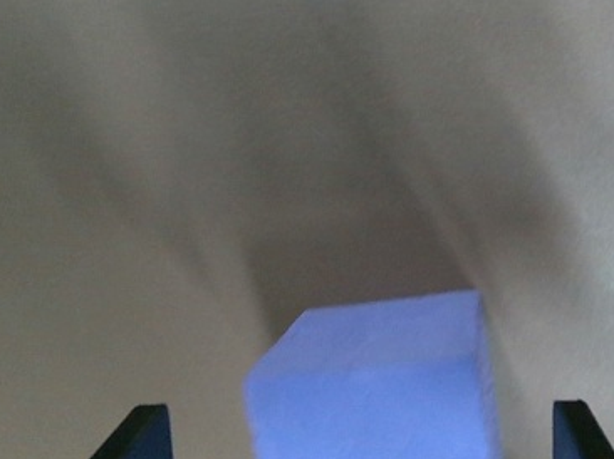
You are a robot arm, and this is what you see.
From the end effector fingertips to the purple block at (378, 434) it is 11 mm.
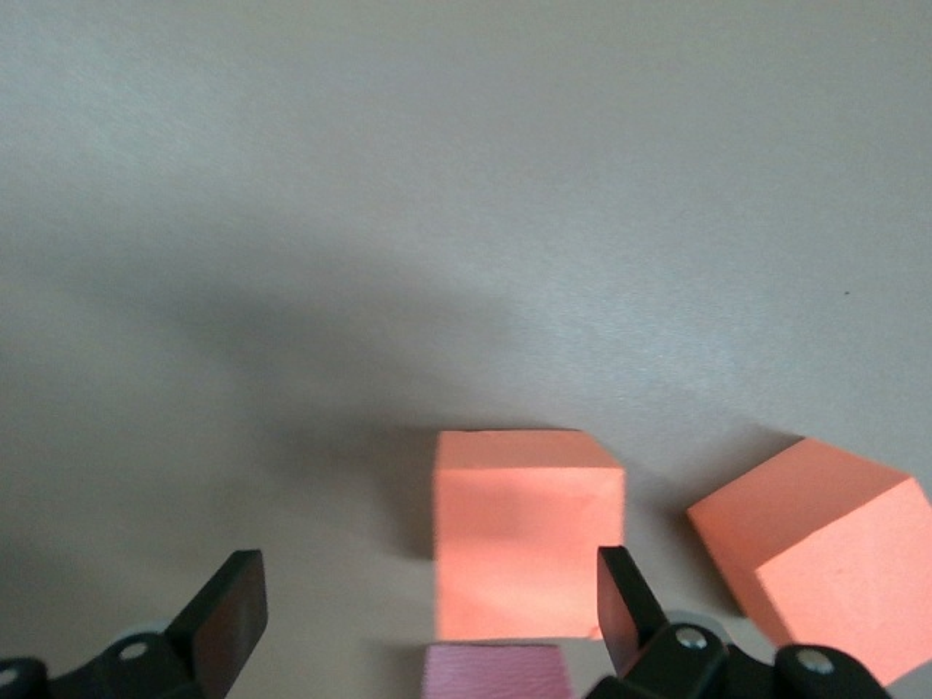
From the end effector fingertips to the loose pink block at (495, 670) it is 101 mm.
